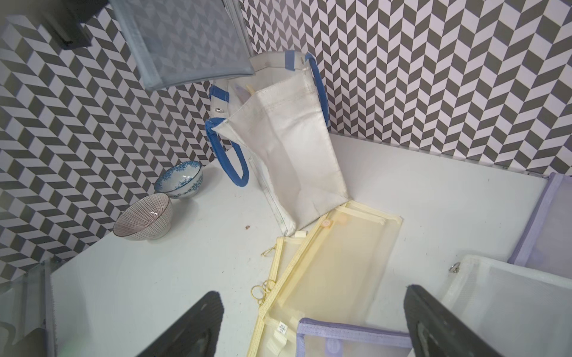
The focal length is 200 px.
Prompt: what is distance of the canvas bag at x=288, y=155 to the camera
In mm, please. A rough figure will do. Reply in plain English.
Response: The camera sees the canvas bag at x=288, y=155 at a depth of 319mm.

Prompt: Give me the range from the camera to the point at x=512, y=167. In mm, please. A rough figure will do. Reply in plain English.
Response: The z-distance from the camera to the point at x=512, y=167 is 394mm.

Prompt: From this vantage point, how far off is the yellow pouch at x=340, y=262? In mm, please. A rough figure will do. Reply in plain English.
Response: In this image, the depth of the yellow pouch at x=340, y=262 is roughly 324mm.

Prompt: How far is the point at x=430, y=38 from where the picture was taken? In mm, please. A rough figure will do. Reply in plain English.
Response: The point at x=430, y=38 is at a depth of 371mm.

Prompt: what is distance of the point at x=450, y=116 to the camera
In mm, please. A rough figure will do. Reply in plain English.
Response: The camera depth at the point at x=450, y=116 is 417mm.

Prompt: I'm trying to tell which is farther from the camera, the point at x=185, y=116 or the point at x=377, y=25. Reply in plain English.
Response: Of the pair the point at x=185, y=116 and the point at x=377, y=25, the one farther out is the point at x=185, y=116.

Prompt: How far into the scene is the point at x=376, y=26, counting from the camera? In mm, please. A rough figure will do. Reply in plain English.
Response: The estimated depth of the point at x=376, y=26 from the camera is 412mm.

